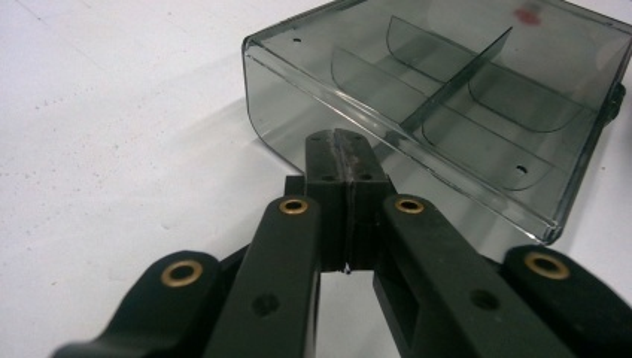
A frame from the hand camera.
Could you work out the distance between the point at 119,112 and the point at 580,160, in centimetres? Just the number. 19.4
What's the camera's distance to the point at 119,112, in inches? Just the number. 6.2
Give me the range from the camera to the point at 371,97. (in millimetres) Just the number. 190
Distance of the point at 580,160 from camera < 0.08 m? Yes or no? No.
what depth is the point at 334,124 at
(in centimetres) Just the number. 10.9
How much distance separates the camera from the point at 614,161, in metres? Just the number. 0.184
